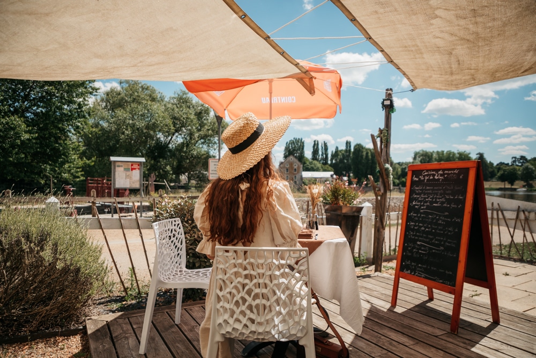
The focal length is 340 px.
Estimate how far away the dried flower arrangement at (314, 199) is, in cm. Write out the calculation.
Opposite edges: (309, 184), (316, 213)
True size ≈ 25.6 cm
Size in pixels = √((316 − 309)² + (213 − 184)²) = 30 px
Distance = focal length × true size ÷ size in pixels = 340 × 25.6 ÷ 30 = 290.1 cm
